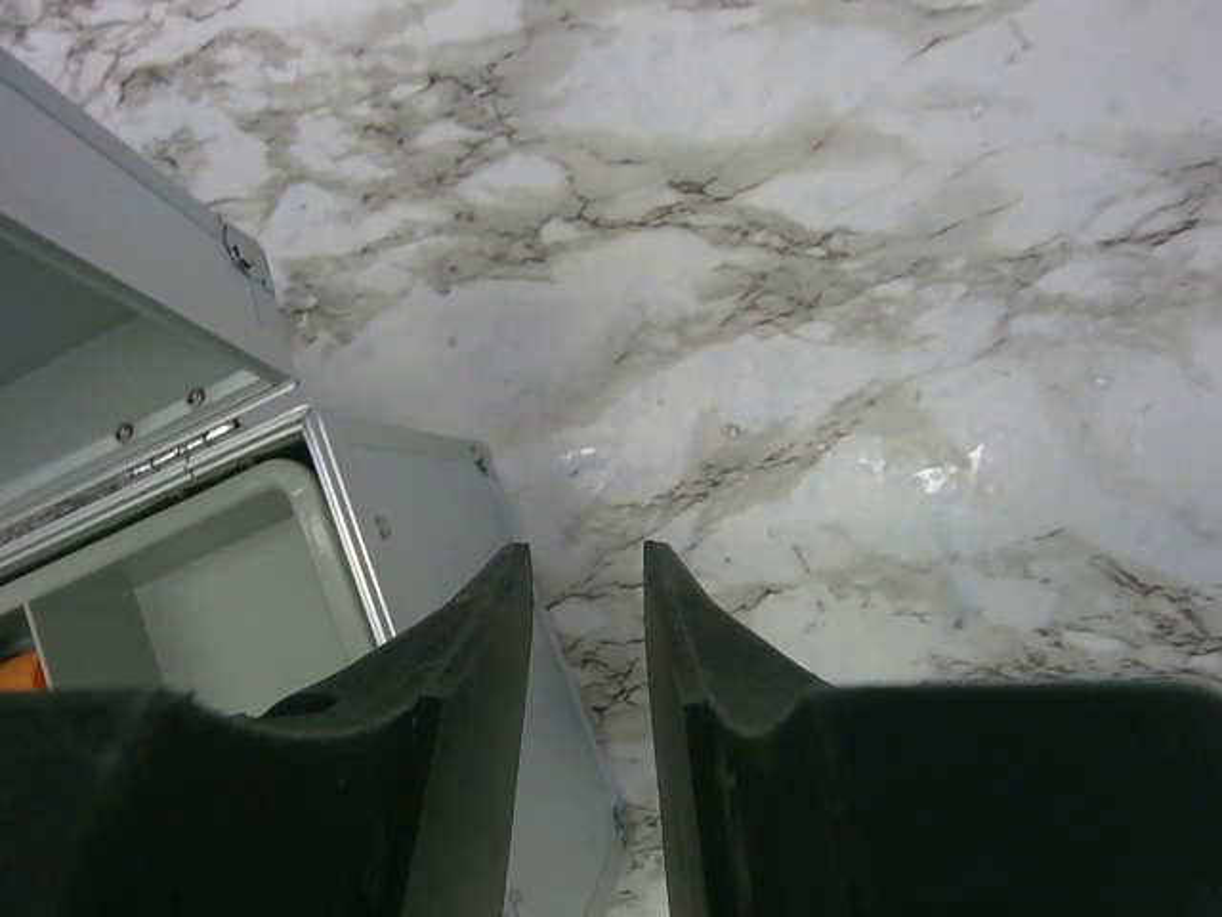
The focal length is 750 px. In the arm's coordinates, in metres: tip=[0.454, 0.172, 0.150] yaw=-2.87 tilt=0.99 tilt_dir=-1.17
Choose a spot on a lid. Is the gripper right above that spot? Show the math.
Lid: pixel (86, 396)
Spot straight below the gripper: (666, 551)
Gap right in the picture ≈ -0.128 m
Gap up in the picture ≈ 0.040 m
Picture right, in the arm's axes = (cos(yaw), sin(yaw)) = (cos(-2.87), sin(-2.87)) = (-0.963, -0.268)
Picture up, in the arm's axes = (-sin(yaw), cos(yaw)) = (0.268, -0.963)
Move = gap right · picture right + gap up · picture up = -0.128 · (-0.963, -0.268) + 0.040 · (0.268, -0.963) = (0.134, -0.004) m
Target = tip + move = (0.454, 0.172) + (0.134, -0.004) = (0.588, 0.168) m
Distance to move = √(0.134² + (-0.004)²) = 0.134 m
Lined up (within 0.02 m)? 0.134 ≥ 0.02, so no
